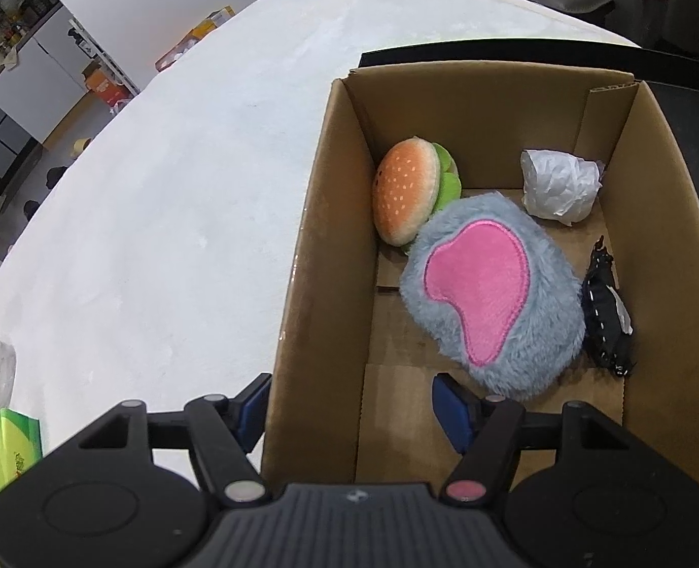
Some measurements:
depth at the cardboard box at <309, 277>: 134 mm
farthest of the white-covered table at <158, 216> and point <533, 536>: the white-covered table at <158, 216>
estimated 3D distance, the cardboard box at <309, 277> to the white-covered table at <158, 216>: 274 mm
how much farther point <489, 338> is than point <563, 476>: 72 mm
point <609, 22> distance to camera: 406 mm
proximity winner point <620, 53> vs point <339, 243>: point <339, 243>
